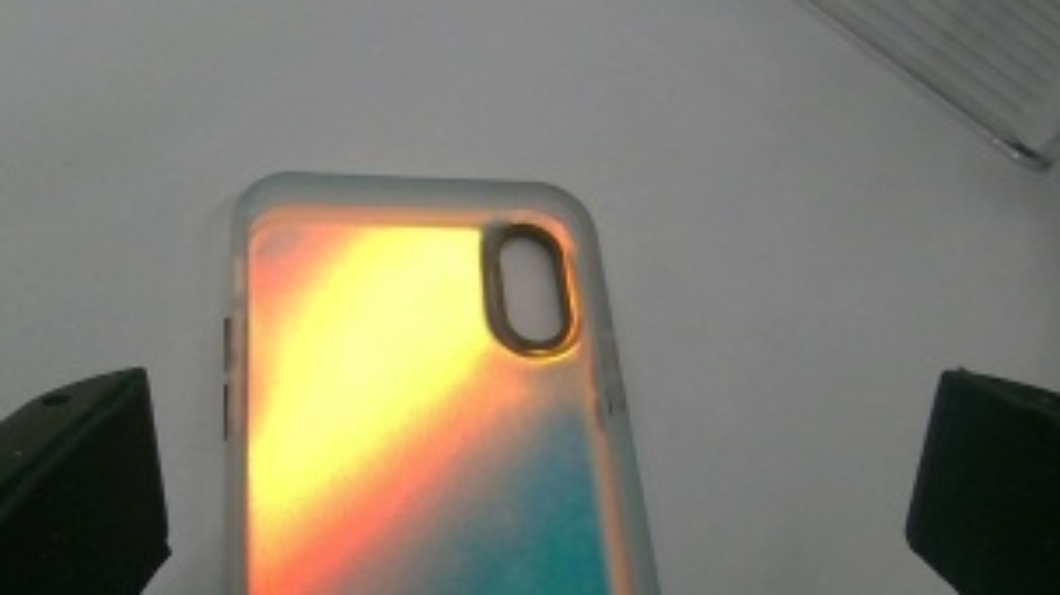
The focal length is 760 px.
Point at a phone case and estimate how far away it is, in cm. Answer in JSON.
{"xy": [428, 530], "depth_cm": 13.8}
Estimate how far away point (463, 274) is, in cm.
16.2
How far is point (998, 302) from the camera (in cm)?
19.1
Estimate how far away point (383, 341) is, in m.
0.15
